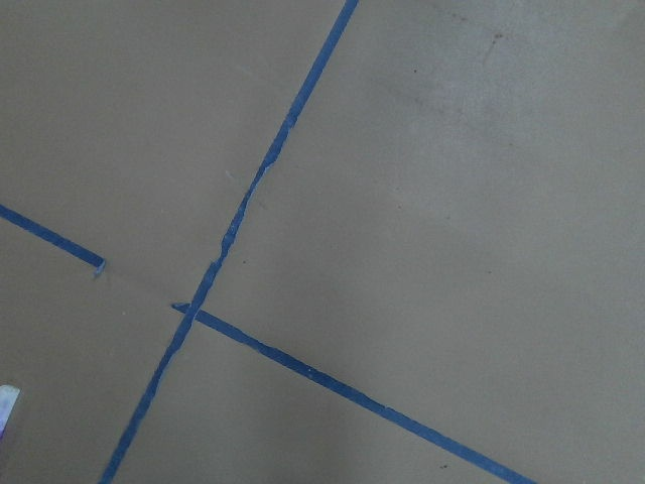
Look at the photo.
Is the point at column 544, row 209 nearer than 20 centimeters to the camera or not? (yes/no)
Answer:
No.
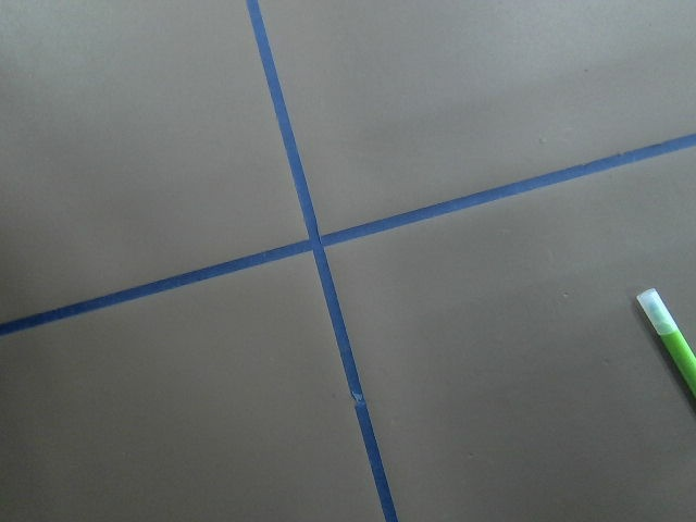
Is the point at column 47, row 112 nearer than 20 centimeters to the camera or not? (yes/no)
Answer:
No.
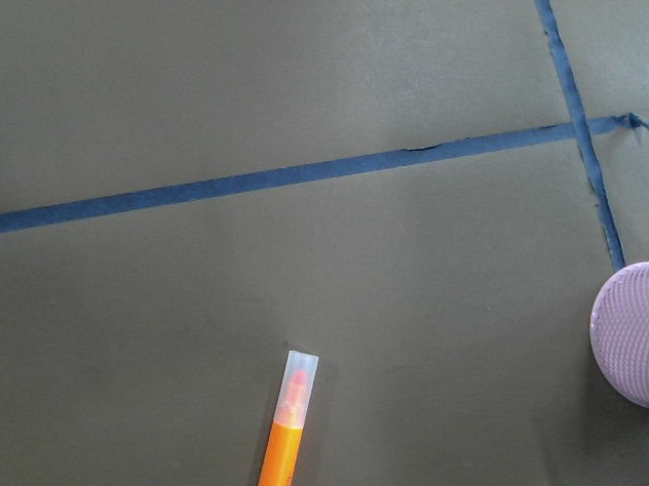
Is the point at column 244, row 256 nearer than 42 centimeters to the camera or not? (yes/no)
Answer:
Yes.
